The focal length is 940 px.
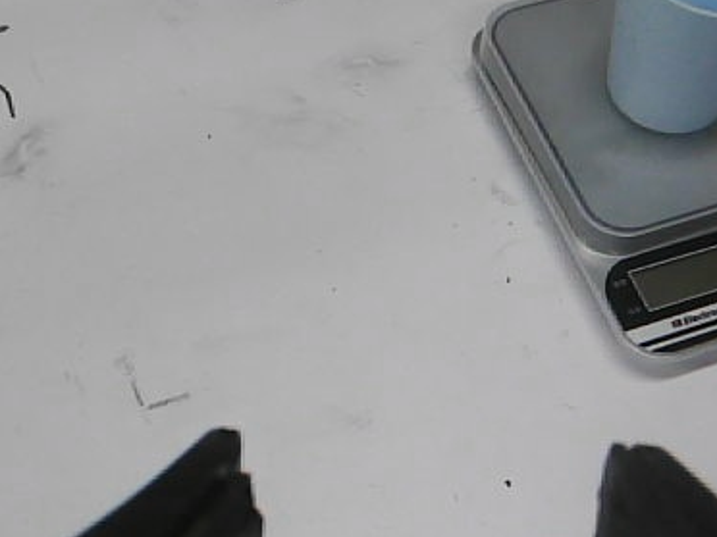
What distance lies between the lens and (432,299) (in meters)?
0.42

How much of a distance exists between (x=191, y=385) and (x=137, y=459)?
3.6 cm

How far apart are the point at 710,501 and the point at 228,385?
0.32 m

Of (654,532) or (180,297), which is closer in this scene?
(654,532)

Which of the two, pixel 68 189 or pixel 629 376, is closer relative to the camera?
pixel 629 376

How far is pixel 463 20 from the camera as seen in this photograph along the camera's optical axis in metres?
0.51

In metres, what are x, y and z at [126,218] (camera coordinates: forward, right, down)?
(0.445, -0.105, -0.023)

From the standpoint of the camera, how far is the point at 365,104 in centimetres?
48.2

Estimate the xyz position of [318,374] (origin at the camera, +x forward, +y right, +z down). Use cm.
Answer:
(40.1, -1.7, 4.5)

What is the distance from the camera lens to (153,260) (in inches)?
17.04

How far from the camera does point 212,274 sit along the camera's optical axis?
429 mm

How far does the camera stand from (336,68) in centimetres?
49.5

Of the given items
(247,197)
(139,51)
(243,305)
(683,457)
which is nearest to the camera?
(683,457)

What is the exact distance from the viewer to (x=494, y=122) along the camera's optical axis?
0.47 m

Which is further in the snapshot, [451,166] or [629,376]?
[451,166]

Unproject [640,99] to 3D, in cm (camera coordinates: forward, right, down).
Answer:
(40.7, 12.3, -7.4)

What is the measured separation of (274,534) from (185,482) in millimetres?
275

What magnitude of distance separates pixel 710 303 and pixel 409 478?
0.15 meters

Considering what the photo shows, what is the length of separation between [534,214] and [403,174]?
66mm

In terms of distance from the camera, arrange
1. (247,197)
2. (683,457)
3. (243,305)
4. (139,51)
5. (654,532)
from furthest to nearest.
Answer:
(139,51) → (247,197) → (243,305) → (683,457) → (654,532)

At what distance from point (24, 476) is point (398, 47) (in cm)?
27.7

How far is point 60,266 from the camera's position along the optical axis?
431mm

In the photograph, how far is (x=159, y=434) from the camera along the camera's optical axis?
388 mm
